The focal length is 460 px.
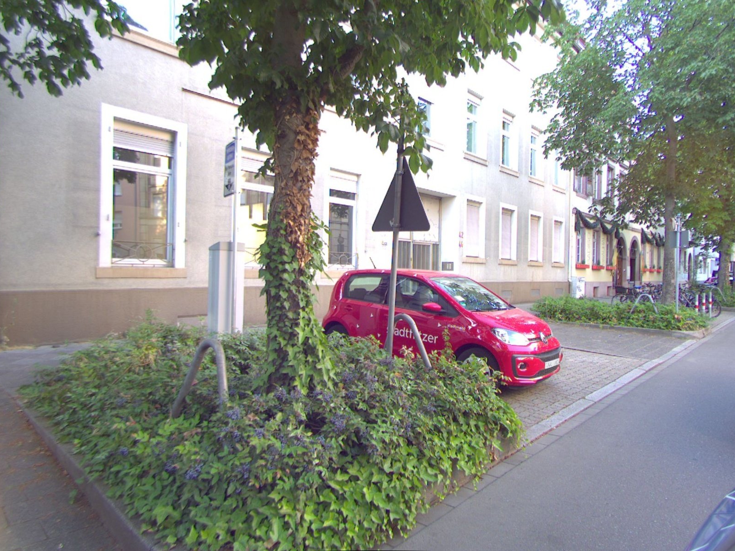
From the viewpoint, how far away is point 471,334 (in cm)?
552

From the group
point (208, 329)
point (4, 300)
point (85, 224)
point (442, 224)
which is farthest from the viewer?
point (442, 224)

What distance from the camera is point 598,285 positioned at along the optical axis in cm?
2561

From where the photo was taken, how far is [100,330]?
25.0 ft

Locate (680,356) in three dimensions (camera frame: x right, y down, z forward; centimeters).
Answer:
(584, 144, 845)

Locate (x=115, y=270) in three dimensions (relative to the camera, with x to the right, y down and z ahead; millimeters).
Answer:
(-4260, -91, 7800)

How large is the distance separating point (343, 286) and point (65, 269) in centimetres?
443

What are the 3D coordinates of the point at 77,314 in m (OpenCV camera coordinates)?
(-4.63, 0.60, 7.38)

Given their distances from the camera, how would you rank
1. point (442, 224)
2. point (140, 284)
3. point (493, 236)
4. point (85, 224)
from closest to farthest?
point (85, 224) → point (140, 284) → point (442, 224) → point (493, 236)

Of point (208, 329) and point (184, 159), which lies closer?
point (208, 329)

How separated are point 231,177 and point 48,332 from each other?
7418 millimetres

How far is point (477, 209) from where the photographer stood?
1626 centimetres

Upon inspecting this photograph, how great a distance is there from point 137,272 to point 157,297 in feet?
1.83

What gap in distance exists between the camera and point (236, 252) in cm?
3542

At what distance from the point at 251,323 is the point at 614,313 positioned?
9584mm

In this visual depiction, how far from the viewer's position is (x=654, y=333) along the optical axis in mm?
11233

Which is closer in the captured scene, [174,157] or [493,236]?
[174,157]

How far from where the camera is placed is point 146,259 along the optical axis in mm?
8294

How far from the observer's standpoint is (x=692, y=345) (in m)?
9.63

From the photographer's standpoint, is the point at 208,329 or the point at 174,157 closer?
the point at 208,329

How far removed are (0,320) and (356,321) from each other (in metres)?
5.14

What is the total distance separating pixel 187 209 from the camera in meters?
8.66

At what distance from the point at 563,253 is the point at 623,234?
9.96 meters
